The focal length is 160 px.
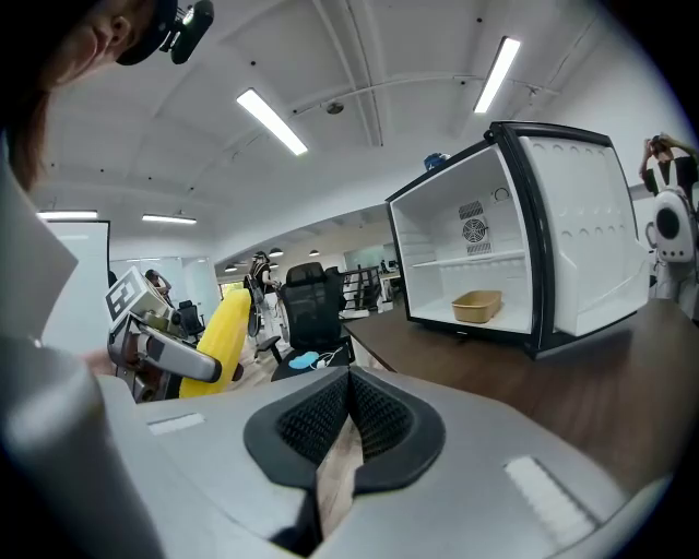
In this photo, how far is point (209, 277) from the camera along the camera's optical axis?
409.2 centimetres

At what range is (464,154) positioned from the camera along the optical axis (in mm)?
296

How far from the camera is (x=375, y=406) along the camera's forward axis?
77 millimetres

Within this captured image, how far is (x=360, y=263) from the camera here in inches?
167.95

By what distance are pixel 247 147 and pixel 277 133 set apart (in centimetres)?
106.2

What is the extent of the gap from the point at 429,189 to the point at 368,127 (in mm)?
2934

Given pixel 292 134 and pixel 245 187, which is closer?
pixel 292 134

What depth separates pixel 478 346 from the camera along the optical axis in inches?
13.65

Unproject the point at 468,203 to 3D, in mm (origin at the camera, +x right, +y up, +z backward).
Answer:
(427, 279, -492)

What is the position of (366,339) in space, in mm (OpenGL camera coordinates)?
(61, -220, -596)

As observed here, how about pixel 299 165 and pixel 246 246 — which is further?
pixel 246 246

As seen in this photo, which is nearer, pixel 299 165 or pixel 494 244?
pixel 494 244

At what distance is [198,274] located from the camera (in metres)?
3.75

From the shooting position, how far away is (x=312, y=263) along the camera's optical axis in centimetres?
138.8

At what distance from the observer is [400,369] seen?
0.36 metres

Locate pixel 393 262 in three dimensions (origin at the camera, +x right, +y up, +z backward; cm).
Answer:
(112.5, 46.0, -416.3)

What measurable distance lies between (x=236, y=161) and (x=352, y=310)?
12.674 ft

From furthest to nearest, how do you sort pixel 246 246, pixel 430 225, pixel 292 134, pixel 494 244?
pixel 246 246 → pixel 292 134 → pixel 430 225 → pixel 494 244

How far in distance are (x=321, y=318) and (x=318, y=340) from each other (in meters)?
0.19

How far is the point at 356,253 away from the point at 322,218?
53.53 inches

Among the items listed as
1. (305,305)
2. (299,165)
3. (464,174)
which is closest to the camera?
(464,174)

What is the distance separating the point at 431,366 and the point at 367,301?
3.29m

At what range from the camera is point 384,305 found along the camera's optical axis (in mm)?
3280
